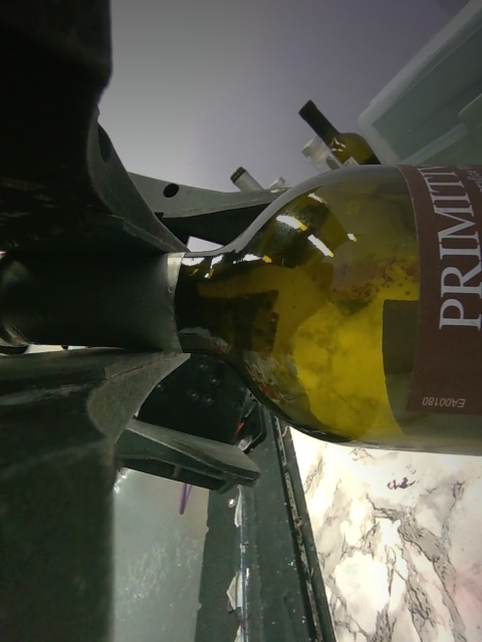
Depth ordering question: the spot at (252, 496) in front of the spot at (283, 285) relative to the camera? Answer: no
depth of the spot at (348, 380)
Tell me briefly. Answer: The distance between the lens and the spot at (348, 380) is 8.3 centimetres.
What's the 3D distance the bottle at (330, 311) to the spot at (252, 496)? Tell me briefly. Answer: The distance separating the bottle at (330, 311) and the spot at (252, 496) is roughly 43.7 centimetres.
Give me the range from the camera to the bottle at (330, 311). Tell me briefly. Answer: The camera sees the bottle at (330, 311) at a depth of 8.1 centimetres.
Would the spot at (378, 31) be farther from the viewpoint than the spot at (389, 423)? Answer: yes
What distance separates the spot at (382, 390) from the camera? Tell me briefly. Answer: The estimated depth of the spot at (382, 390) from the camera is 8.3 centimetres.
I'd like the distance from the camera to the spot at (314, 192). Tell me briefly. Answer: From the viewpoint of this photo, the spot at (314, 192) is 9.1 centimetres away.
